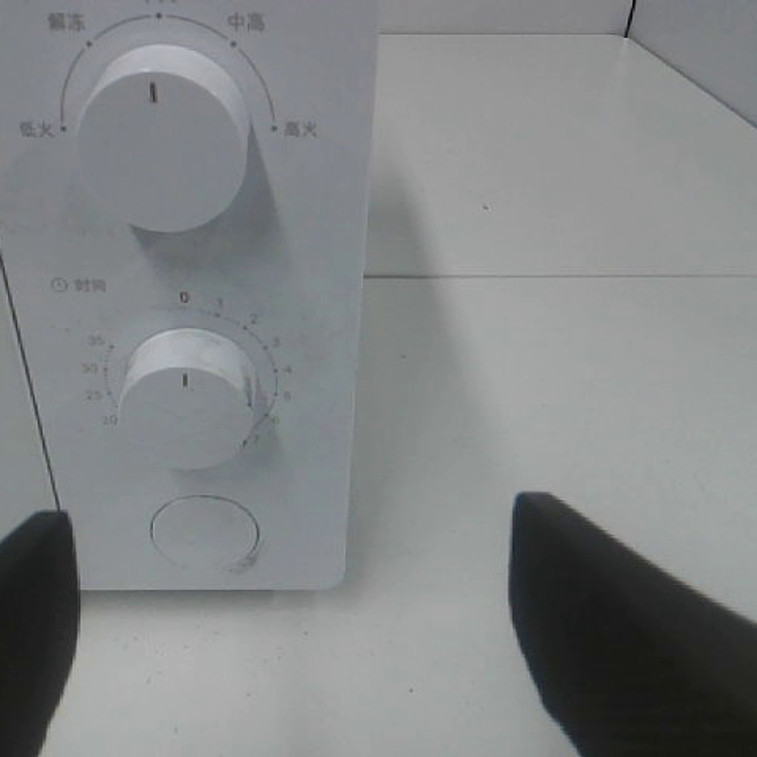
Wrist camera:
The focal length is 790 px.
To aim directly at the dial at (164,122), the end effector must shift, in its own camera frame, up.
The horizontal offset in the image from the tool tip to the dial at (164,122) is 28 mm left.
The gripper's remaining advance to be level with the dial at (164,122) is 79 mm.
